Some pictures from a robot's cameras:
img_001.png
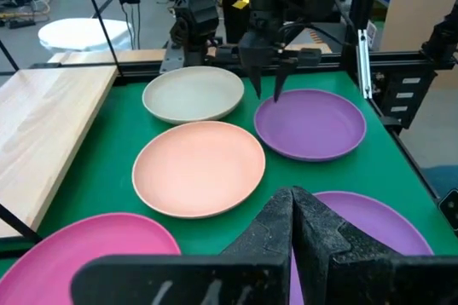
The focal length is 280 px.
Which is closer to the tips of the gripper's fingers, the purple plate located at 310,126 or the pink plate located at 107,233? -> pink plate
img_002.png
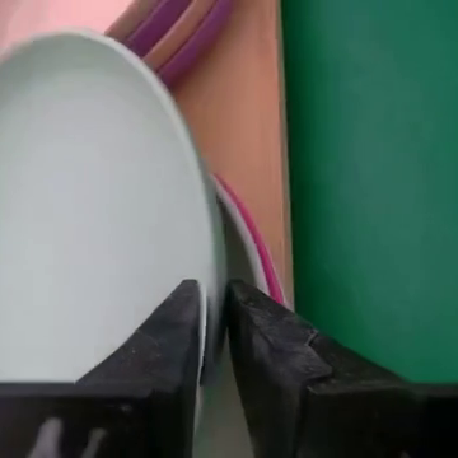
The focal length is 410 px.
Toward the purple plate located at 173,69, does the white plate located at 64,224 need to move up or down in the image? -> up
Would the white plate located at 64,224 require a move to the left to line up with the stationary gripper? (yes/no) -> No.
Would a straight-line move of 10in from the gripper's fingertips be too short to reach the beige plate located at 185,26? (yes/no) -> No.
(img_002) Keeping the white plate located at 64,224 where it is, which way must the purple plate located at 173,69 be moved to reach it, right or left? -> left
